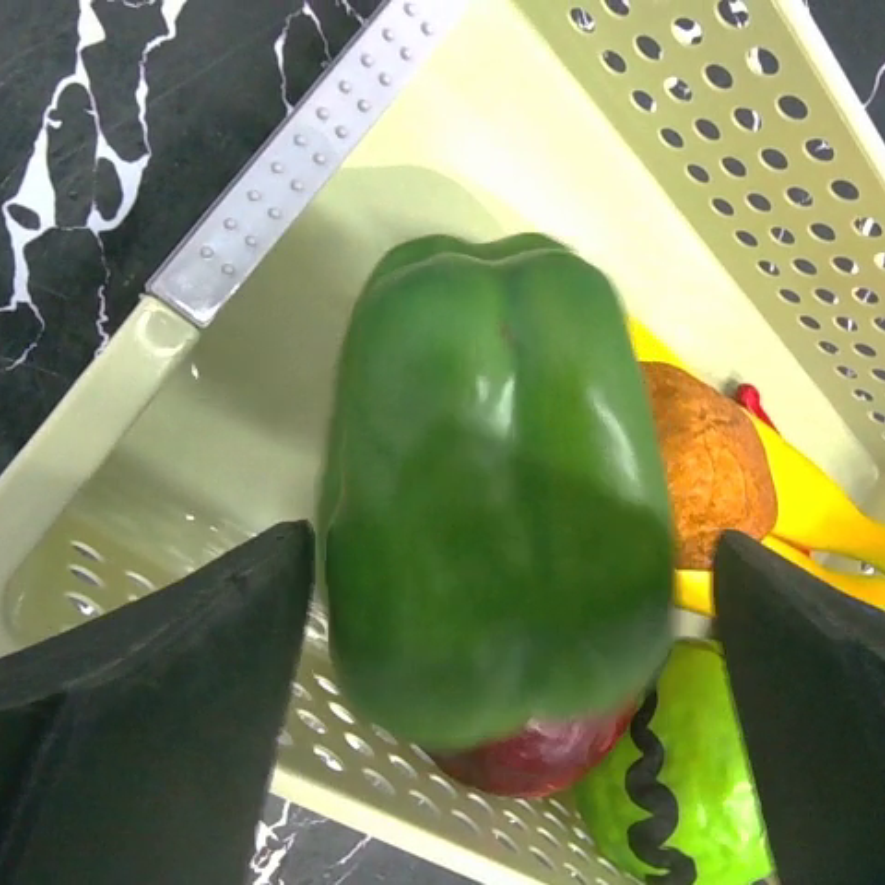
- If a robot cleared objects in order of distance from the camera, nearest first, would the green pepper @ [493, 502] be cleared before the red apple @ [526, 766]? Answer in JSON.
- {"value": "yes"}
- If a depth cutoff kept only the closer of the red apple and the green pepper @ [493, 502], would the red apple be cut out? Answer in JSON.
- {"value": "yes"}
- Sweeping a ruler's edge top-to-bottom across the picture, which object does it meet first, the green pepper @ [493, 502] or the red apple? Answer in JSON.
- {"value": "the green pepper"}
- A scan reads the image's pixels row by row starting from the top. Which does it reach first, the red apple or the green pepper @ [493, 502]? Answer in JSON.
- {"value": "the green pepper"}
